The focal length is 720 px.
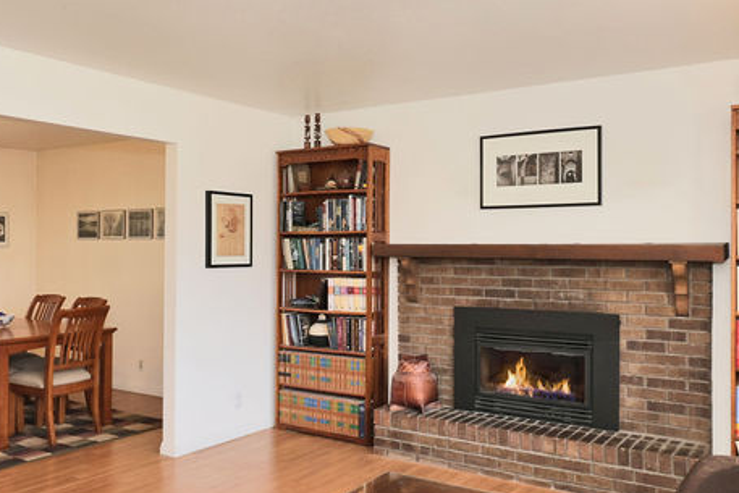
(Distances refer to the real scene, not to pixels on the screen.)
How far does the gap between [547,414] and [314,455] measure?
1.51 m

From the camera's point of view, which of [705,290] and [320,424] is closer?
[705,290]

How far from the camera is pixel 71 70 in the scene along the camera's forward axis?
3913mm

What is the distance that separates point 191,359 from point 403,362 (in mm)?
1415

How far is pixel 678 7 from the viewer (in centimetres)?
311

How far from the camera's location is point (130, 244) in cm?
673

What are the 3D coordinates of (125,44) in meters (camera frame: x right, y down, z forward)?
(-1.21, -1.00, 3.54)

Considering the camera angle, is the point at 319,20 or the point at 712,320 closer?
the point at 319,20

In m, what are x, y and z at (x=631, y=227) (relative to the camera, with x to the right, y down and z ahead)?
(1.53, -0.12, 4.30)

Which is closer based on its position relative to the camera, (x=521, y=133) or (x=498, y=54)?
(x=498, y=54)

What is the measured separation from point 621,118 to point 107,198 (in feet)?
15.7

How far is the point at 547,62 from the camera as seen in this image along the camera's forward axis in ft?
13.1

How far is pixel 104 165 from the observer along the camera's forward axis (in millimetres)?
6907

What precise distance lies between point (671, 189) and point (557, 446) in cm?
160

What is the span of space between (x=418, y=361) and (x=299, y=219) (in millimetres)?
1431

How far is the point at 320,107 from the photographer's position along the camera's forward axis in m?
5.28

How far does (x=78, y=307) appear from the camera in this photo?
528 cm

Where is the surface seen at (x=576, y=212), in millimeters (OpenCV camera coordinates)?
(1265, -210, 4486)

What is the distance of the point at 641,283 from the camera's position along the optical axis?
4273 millimetres

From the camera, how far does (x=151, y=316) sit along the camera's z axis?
21.7 ft

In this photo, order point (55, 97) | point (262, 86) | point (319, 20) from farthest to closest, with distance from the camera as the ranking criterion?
1. point (262, 86)
2. point (55, 97)
3. point (319, 20)

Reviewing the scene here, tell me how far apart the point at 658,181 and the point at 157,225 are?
4.30 meters

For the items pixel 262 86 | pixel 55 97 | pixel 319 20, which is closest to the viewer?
pixel 319 20
